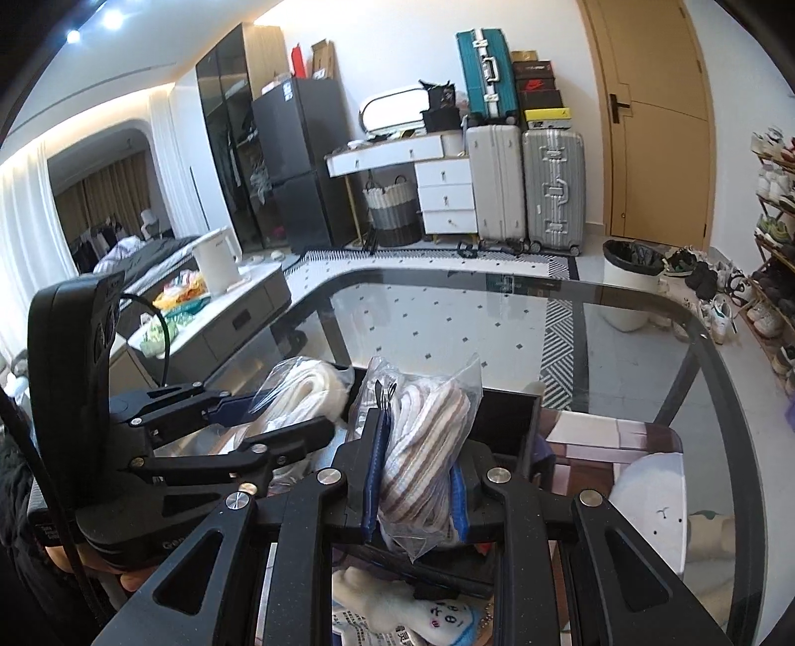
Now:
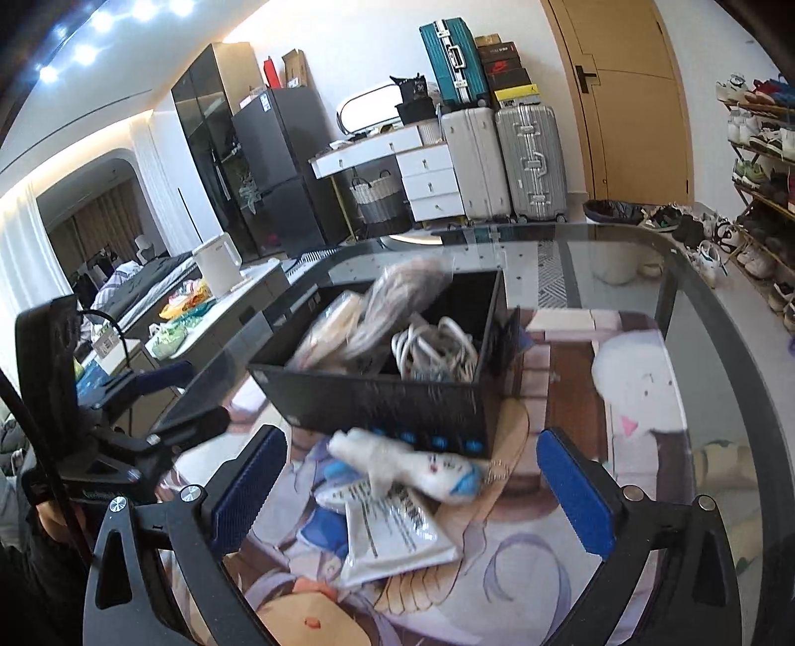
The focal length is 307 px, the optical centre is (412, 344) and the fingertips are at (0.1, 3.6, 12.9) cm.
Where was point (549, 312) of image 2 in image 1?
[571, 415]
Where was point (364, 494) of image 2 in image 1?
[358, 621]
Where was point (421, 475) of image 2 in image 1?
[421, 626]
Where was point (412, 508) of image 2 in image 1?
[406, 640]
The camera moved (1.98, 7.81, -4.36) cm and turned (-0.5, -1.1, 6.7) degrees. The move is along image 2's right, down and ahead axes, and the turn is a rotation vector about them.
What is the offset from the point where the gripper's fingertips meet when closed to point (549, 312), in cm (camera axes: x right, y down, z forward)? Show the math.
Match in image 1: (571, 415)
Lens distortion: too large to triangulate
Depth ≈ 28.4 cm
Right of the camera ≈ 13.7 cm
Down from the camera ≈ -3.3 cm
From the fingertips = (right, down, depth) - fingertips = (13.7, -3.3, 28.4) - (0.1, 3.6, 12.9) = (13.6, -6.9, 15.5) cm
If I closed now, would that point be between the fingertips? no
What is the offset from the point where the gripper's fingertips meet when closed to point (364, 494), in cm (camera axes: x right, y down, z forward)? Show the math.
Match in image 1: (358, 621)
Lens distortion: too large to triangulate
Depth ≈ 17.3 cm
Right of the camera ≈ -3.0 cm
Down from the camera ≈ 9.3 cm
From the fingertips = (right, down, depth) - fingertips = (-3.0, 9.3, 17.3) - (0.1, 3.6, 12.9) = (-3.1, 5.7, 4.4) cm
If I closed now, would that point be between the fingertips? no
